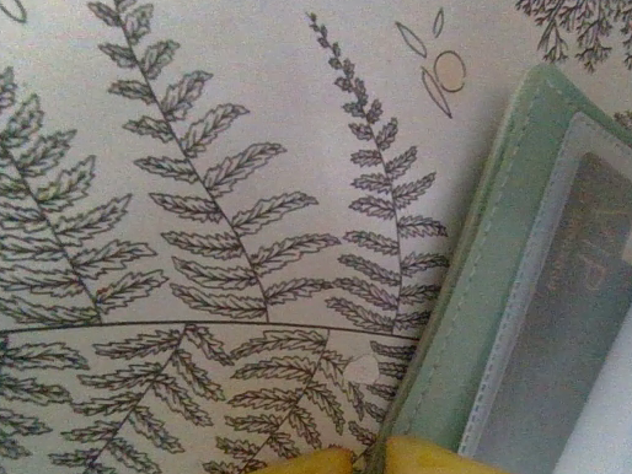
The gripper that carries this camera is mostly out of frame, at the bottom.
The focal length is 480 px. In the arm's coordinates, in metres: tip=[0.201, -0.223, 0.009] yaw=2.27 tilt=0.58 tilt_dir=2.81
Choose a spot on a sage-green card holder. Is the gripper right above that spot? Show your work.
Sage-green card holder: pixel (564, 166)
Spot straight below the gripper: (366, 461)
Offset right in the image ≈ 0.040 m
Offset up in the image ≈ 0.057 m
Image right, in the arm's axes = (cos(yaw), sin(yaw)) = (cos(2.27), sin(2.27)) = (-0.644, 0.765)
Image up, in the arm's axes = (-sin(yaw), cos(yaw)) = (-0.765, -0.644)
Move = offset right × image right + offset up × image up = 0.040 × (-0.644, 0.765) + 0.057 × (-0.765, -0.644) = (-0.069, -0.006) m
Target = tip + move = (0.201, -0.223) + (-0.069, -0.006) = (0.132, -0.229) m
Length of the move = √((-0.069)² + (-0.006)²) = 0.069 m
Lined up (within 0.02 m)? 0.069 ≥ 0.02, so no
